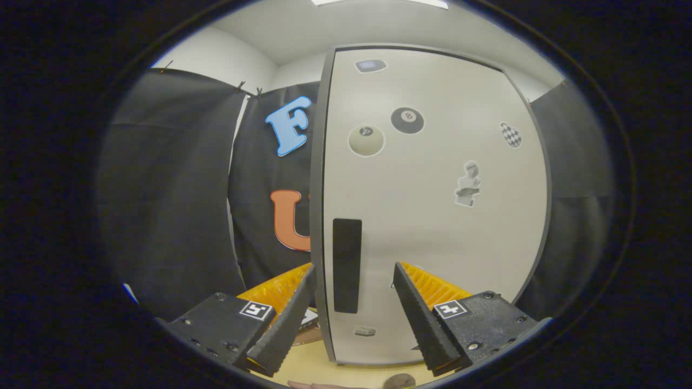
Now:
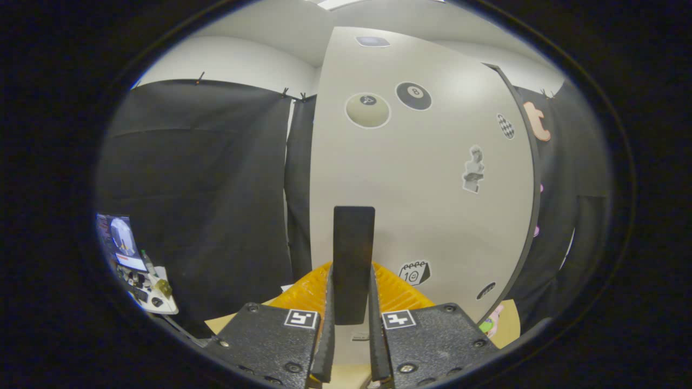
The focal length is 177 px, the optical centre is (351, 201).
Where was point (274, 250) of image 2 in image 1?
[223, 271]
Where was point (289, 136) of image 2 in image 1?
[237, 136]
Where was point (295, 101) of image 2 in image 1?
[250, 97]
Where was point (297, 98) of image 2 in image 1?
[251, 94]
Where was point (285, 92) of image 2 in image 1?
[241, 86]
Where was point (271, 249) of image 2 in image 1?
[220, 270]
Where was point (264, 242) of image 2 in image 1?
[211, 262]
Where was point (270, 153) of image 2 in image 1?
[214, 155]
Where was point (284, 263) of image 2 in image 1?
[236, 285]
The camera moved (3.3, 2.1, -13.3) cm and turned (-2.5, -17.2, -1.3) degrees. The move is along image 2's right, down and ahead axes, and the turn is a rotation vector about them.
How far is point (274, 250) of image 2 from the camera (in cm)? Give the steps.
Same point in image 1: (223, 271)
Lens distortion: too large to triangulate
Depth ≈ 99.2 cm
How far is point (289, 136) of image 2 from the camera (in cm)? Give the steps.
Same point in image 1: (237, 136)
Lens distortion: too large to triangulate
Depth ≈ 107.1 cm
